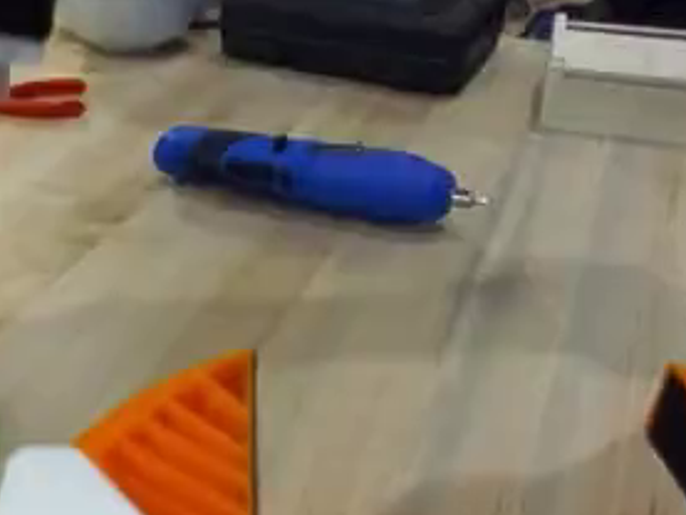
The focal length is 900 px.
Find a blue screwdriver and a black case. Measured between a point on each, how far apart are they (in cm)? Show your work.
Blue screwdriver: at (382, 186), depth: about 57.0 cm
Black case: at (310, 18), depth: about 79.3 cm
Offset across the image: about 19.0 cm
Depth offset = 79.3 - 57.0 = 22.3 cm
Total distance = sqrt(offset across the image^2 + depth offset^2) = sqrt(19.0^2 + 22.3^2) = 29.3 cm
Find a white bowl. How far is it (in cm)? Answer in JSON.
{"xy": [125, 18], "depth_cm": 81.7}
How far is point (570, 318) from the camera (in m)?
0.51
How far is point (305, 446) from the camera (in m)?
0.42
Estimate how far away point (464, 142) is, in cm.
70.7
